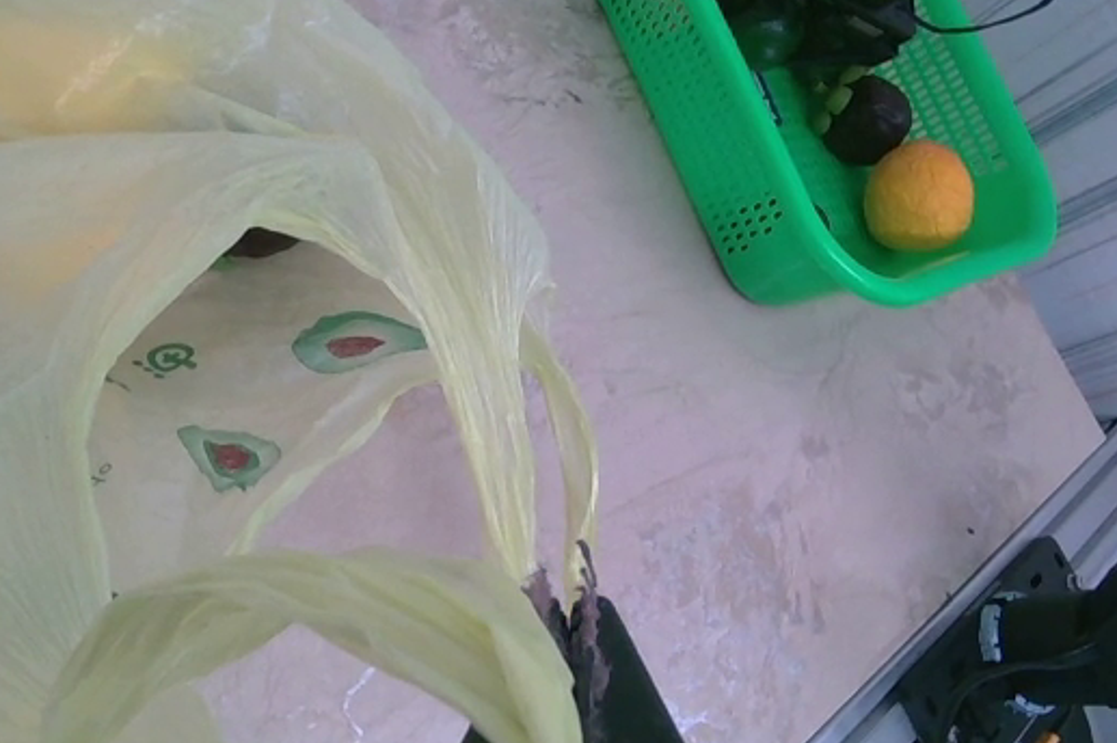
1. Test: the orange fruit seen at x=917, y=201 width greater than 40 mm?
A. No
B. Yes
B
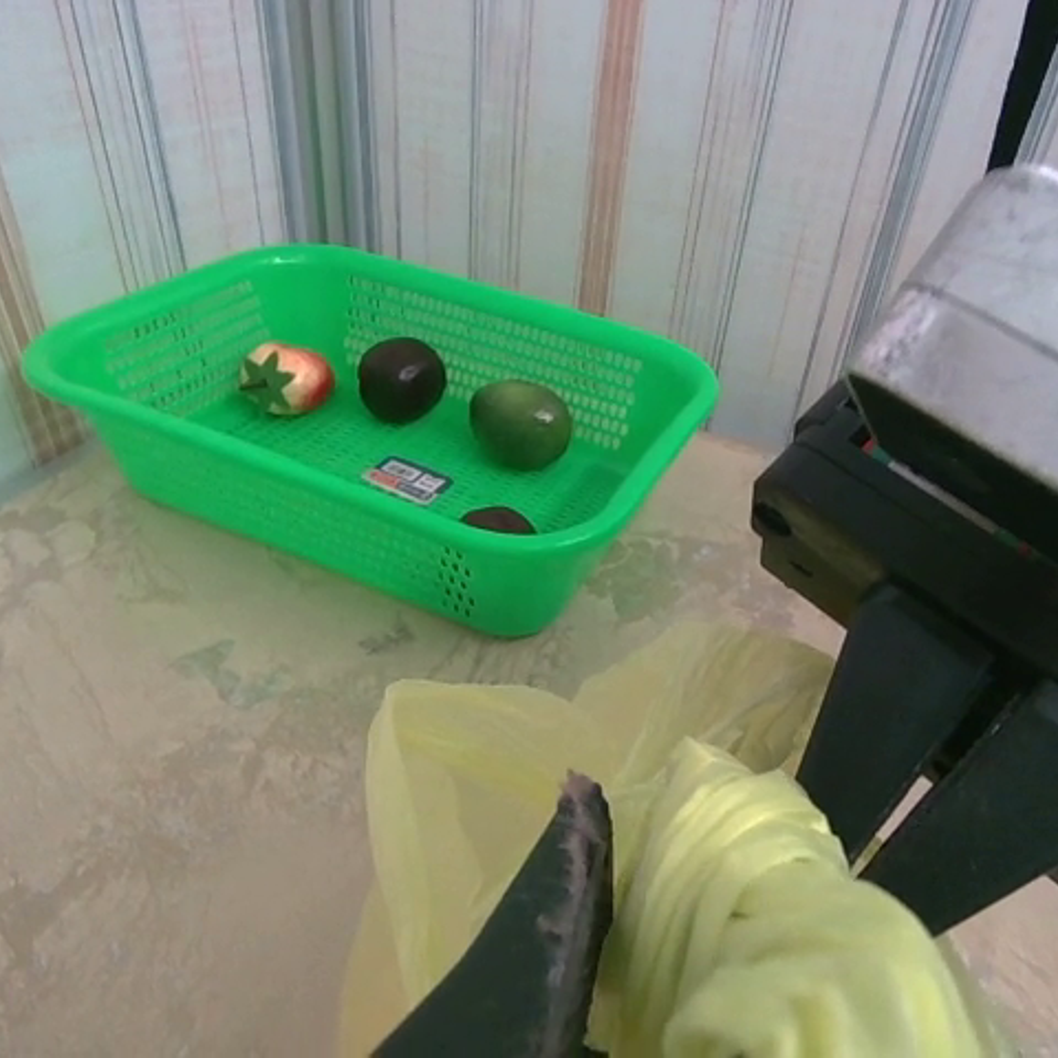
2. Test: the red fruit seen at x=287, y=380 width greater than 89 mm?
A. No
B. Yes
A
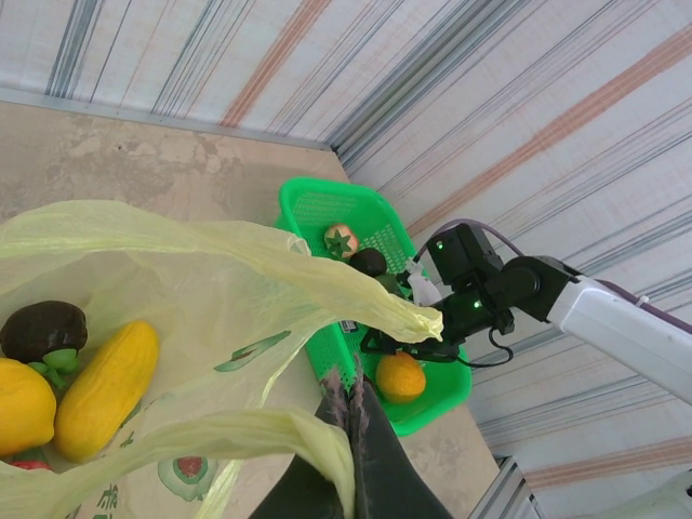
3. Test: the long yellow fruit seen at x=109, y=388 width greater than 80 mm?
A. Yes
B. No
B
